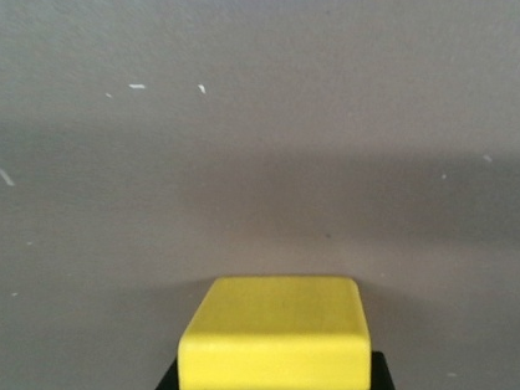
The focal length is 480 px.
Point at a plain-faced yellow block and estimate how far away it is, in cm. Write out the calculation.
Pixel: (276, 349)
Endpoints: (181, 388), (368, 388)
Size in pixels = 368 − 181 = 187 px
Actual size ≈ 4.9 cm
Distance = focal length × actual size / size in pixels = 480 × 4.9 / 187 = 12.6 cm
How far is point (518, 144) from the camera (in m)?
0.16
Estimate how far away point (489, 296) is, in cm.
17.1
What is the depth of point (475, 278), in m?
0.17
